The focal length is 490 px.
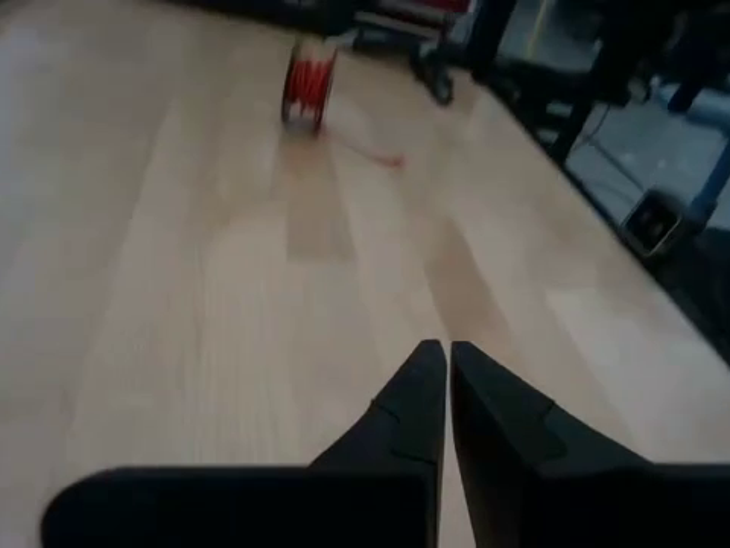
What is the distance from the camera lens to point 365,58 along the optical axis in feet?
2.085

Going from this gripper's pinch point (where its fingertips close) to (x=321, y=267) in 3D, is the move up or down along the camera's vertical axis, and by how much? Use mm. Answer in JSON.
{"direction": "up", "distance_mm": 24}

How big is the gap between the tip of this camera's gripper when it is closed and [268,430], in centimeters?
13.5

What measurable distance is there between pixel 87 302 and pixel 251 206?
12.3 cm

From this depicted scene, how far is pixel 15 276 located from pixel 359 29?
1.811ft

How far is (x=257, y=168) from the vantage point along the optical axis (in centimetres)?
37.6

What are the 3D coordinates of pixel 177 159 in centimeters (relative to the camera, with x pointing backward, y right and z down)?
(-35.9, -13.2, -8.1)

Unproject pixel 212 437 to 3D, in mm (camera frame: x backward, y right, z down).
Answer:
(-211, -64, 69)

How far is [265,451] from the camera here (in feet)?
0.693

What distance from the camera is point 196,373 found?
0.232 m

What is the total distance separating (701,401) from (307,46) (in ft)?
1.334

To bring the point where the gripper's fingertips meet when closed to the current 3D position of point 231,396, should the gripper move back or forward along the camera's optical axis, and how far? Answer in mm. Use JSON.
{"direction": "forward", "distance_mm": 119}

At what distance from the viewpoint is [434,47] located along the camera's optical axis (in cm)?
66.7

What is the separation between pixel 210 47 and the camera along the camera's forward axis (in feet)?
1.739

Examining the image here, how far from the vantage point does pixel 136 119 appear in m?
0.385

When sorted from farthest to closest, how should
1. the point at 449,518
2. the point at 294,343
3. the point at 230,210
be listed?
the point at 230,210 → the point at 294,343 → the point at 449,518

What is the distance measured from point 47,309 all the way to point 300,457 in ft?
0.452

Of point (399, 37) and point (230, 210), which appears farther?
point (399, 37)

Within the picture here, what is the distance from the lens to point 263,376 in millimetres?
239

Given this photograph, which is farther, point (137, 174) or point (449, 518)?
point (137, 174)

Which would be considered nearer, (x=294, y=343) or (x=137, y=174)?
(x=294, y=343)

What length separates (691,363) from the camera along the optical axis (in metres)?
0.325

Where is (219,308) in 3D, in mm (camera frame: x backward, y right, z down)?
(-265, -76, 18)

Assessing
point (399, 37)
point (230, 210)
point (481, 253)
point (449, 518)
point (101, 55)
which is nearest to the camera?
point (449, 518)

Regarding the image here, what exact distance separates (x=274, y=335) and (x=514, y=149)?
38.5cm

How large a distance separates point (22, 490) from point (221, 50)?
1.539ft

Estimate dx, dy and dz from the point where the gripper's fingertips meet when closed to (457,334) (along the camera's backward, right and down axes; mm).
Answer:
(-184, 37, 16)
